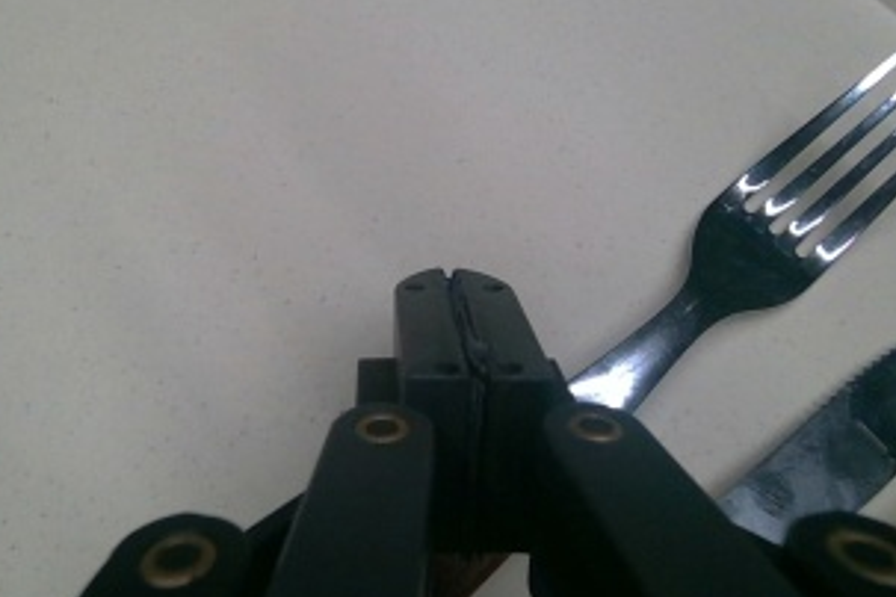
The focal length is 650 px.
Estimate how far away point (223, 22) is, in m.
0.14
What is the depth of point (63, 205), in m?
0.12
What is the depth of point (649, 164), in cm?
13.4
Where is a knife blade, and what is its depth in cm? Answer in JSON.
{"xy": [835, 462], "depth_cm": 10.7}
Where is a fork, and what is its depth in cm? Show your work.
Location: (764, 252)
Edge pixels: (723, 192), (811, 280)
Size in the image = √((811 - 723)² + (280 - 192)²) = 124 px
Actual size ≈ 2.4 cm
Distance from the camera = focal length · actual size / size in the image = 650 · 2.4 / 124 = 12.6 cm
